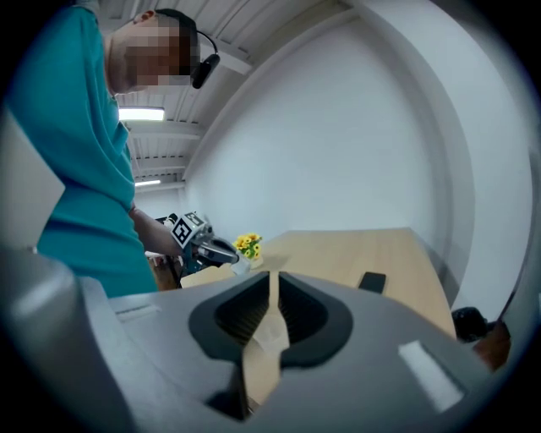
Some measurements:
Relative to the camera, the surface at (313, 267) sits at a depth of 0.51 metres.
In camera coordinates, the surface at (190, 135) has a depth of 2.03 metres.
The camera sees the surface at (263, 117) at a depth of 1.18 metres.
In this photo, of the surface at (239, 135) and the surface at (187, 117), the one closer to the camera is the surface at (239, 135).
